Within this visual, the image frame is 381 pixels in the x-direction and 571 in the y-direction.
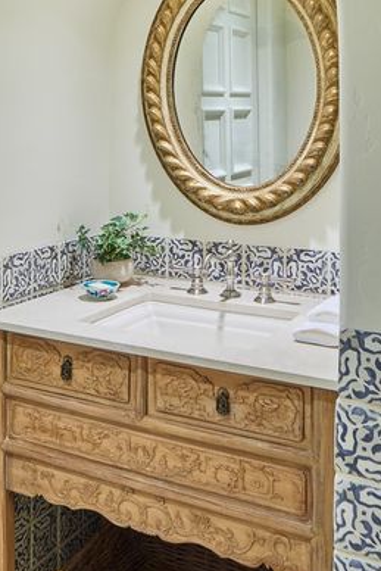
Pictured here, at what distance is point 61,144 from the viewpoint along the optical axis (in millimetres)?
2114

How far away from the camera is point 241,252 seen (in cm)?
216

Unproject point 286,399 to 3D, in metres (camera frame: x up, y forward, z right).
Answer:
(-0.23, 1.45, 0.19)

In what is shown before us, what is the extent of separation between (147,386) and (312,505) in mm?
429

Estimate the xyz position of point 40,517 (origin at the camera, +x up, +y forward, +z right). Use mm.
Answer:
(-678, 2095, -439)

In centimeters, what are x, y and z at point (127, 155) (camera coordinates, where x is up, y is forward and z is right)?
(41, 232, -20)

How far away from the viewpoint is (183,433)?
1.57 m

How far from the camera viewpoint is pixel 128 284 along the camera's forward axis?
2215 mm

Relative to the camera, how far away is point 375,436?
4.20 feet

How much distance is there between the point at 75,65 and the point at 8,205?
0.52m

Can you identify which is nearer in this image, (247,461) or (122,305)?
(247,461)

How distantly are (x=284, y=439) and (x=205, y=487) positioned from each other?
0.22m

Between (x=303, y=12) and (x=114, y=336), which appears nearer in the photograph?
(x=114, y=336)

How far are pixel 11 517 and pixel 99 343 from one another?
1.89ft

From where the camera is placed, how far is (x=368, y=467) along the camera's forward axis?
4.23 feet

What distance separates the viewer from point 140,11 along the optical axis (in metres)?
2.26

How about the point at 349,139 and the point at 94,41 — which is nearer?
the point at 349,139

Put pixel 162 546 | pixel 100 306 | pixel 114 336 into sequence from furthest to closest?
pixel 162 546 → pixel 100 306 → pixel 114 336

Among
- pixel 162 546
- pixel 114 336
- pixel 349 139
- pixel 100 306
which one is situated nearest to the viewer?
pixel 349 139

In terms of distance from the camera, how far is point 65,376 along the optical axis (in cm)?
170

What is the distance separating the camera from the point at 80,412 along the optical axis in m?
1.69

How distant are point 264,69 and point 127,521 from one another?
1283mm
